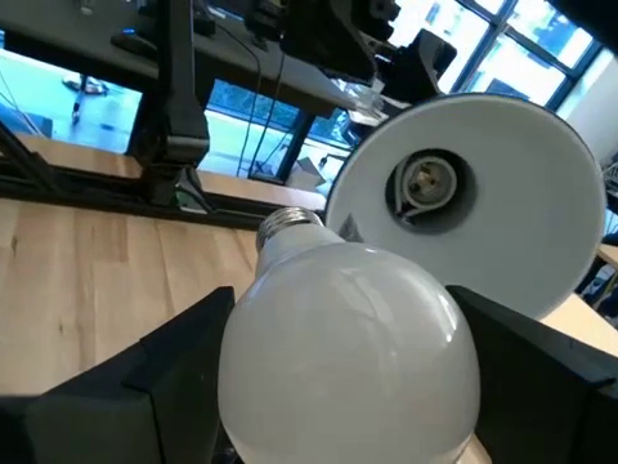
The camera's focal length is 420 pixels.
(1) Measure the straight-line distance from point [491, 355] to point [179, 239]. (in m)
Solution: 0.583 metres
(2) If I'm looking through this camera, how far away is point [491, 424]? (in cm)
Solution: 8.3 centimetres
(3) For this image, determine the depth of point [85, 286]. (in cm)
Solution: 47.2 centimetres
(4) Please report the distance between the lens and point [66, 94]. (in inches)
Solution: 98.4 inches
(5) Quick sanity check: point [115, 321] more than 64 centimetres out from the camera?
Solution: no
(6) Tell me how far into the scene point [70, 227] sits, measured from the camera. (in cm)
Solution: 54.0 centimetres
